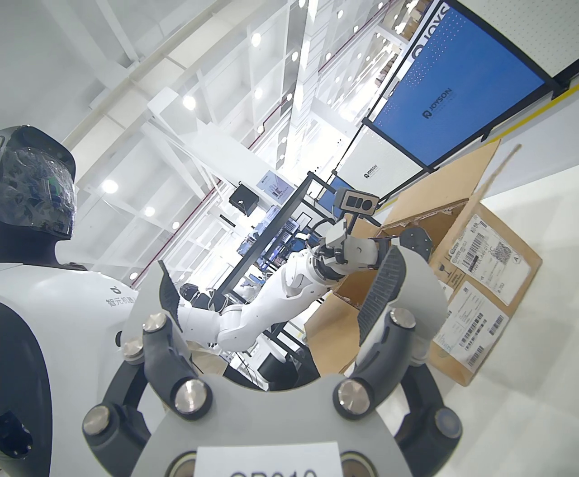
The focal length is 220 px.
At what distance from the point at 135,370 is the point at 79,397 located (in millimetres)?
291

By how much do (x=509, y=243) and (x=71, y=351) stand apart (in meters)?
0.641

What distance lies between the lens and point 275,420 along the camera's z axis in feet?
0.174

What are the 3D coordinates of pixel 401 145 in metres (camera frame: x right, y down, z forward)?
(1.562, -1.201, 2.839)

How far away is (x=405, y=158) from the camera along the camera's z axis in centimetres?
291.5

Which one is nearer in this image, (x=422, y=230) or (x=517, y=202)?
(x=422, y=230)

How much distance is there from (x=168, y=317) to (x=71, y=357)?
0.306 m

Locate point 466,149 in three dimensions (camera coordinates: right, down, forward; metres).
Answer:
(2.026, -0.960, 2.298)

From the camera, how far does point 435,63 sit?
1.867 metres

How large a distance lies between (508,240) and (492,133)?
8.464ft

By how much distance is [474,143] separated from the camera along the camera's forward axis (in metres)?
2.198

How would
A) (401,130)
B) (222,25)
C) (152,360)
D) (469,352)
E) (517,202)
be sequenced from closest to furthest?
1. (152,360)
2. (469,352)
3. (517,202)
4. (401,130)
5. (222,25)

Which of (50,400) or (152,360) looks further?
(50,400)

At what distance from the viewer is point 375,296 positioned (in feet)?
0.306

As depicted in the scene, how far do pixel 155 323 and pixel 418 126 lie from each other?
3183 millimetres

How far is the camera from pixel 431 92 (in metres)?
2.098

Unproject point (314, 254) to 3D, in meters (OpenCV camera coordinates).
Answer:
(0.052, 0.034, 0.378)

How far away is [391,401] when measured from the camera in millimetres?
400

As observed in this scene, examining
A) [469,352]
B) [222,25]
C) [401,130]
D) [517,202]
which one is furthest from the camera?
[222,25]

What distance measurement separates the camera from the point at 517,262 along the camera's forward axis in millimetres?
326

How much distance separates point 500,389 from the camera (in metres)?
0.259

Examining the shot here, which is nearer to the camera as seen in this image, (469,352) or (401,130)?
(469,352)

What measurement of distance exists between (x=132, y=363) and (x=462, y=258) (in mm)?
411
